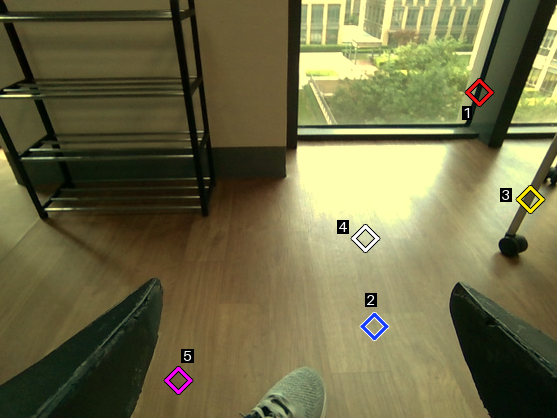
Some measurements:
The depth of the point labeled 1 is 147.7 cm.
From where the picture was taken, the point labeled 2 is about 70.2 cm away.
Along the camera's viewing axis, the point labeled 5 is 61.0 cm out.
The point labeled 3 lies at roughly 81.8 cm from the camera.
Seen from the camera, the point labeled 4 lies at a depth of 94.8 cm.
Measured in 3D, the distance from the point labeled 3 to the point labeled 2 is 49.6 cm.
